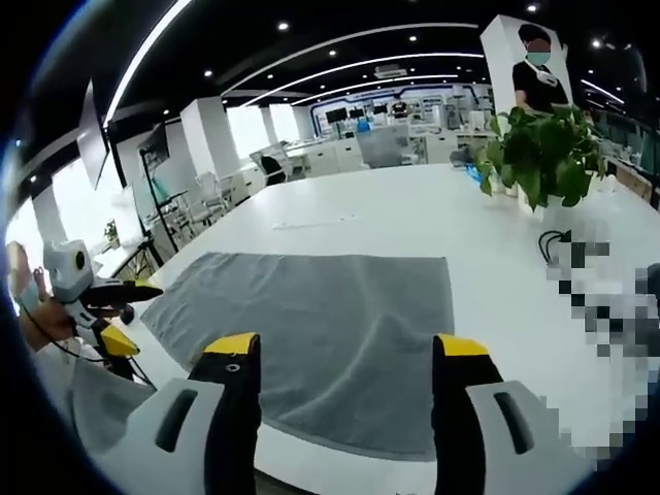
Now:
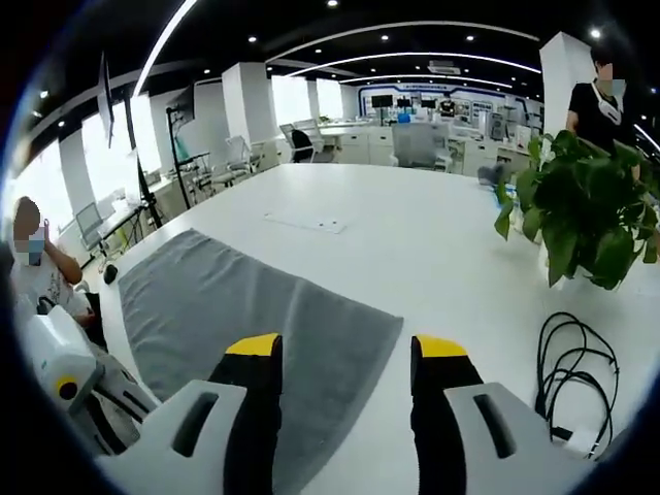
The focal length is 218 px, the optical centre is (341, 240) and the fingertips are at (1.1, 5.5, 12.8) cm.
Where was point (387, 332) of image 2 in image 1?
[439, 269]
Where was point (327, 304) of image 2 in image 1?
[385, 265]
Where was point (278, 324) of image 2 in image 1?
[355, 288]
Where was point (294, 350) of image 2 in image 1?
[379, 299]
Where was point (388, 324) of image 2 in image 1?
[436, 264]
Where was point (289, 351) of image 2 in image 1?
[376, 302]
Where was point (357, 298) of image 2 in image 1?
[403, 255]
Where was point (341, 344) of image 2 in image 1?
[412, 285]
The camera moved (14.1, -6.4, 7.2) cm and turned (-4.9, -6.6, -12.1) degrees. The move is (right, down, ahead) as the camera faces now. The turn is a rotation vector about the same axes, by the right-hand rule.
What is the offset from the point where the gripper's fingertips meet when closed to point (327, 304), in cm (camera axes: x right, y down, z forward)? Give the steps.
Same point in image 1: (385, 265)
Lens distortion: small
Corrected for the turn = (385, 265) rotated by (4.9, 6.6, 12.1) degrees = (407, 258)
Shift in x = 407 - 327 = 80 px
Pixels from centre = 407 - 341 = 66 px
Depth = (focal length * move right - pixels from centre * move ahead) / shift = (218 * 14.1 - 66 * 7.2) / 80 = (3073.8 - 475.2) / 80 = 2598.6 / 80 = 32.5 cm
Right of the camera ~ -2.1 cm
Down from the camera ~ 9.9 cm
Offset = (right, down, depth) - fingertips = (-2.1, 9.9, 32.5) - (1.1, 5.5, 12.8) = (-3.2, 4.4, 19.7) cm
Is that point where the fingertips would close? no
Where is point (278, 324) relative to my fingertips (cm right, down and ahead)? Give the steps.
Same point in image 1: (355, 288)
Lens distortion: small
Corrected for the turn = (355, 288) rotated by (4.9, 6.6, 12.1) degrees = (371, 274)
Shift in x = 371 - 278 = 93 px
Pixels from centre = 371 - 341 = 30 px
Depth = (focal length * move right - pixels from centre * move ahead) / shift = (218 * 14.1 - 30 * 7.2) / 93 = (3073.8 - 216) / 93 = 2857.8 / 93 = 30.7 cm
Right of the camera ~ -9.5 cm
Down from the camera ~ 12.8 cm
Offset = (right, down, depth) - fingertips = (-9.5, 12.8, 30.7) - (1.1, 5.5, 12.8) = (-10.6, 7.3, 17.9) cm
Is that point where the fingertips would close? no
